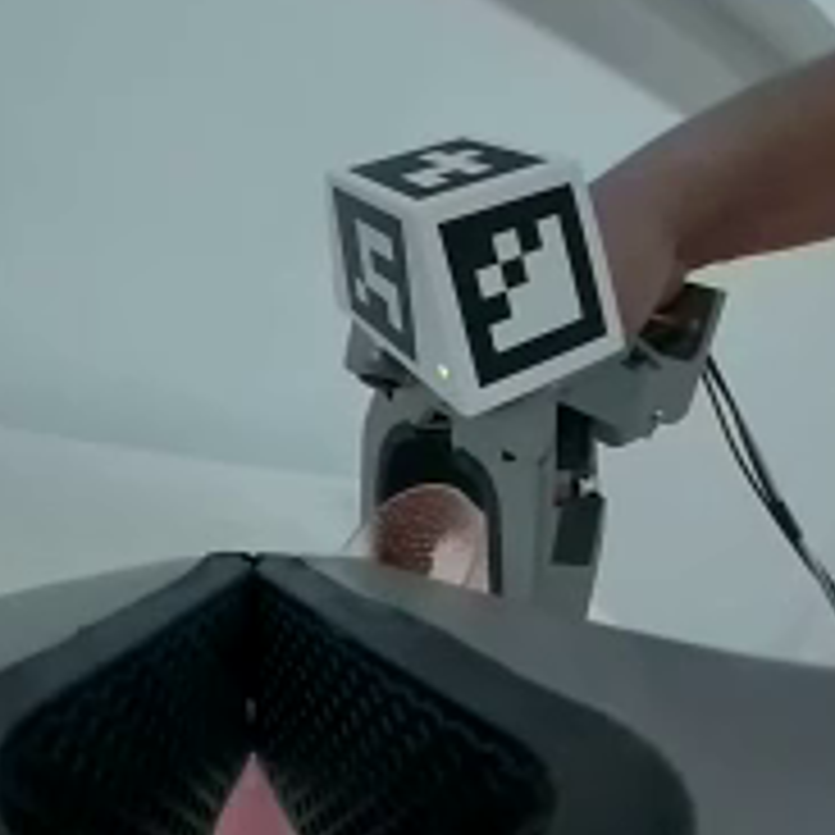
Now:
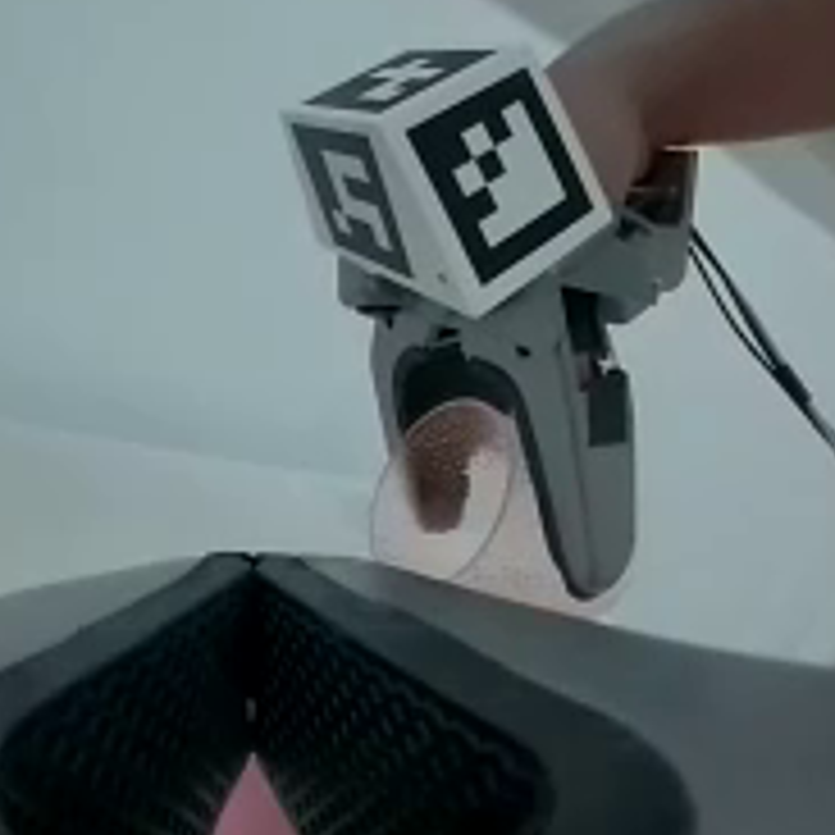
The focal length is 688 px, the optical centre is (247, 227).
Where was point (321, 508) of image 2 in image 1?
[320, 510]
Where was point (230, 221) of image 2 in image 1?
[224, 225]
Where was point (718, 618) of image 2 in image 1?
[726, 615]
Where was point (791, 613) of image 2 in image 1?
[800, 610]
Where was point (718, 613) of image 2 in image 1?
[726, 611]
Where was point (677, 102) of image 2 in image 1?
moved
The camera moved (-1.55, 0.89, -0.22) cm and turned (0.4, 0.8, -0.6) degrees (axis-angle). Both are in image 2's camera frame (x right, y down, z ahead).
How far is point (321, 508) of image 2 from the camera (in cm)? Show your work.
In image 1: (320, 510)
Lens distortion: too large to triangulate
Depth ≈ 67.0 cm
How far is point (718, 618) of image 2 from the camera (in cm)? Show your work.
In image 1: (726, 615)
Lens distortion: too large to triangulate
Depth ≈ 125.4 cm
